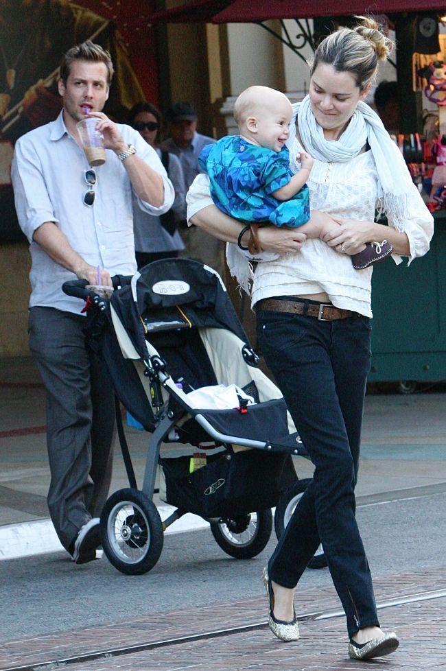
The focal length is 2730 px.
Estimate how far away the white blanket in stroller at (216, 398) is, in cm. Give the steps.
Edge pixels: (186, 397), (253, 397)
True size ≈ 28.0 cm
Size in pixels = 253 - 186 = 67 px
Distance from the camera = focal length · true size / size in pixels = 2730 · 28.0 / 67 = 1140.9 cm
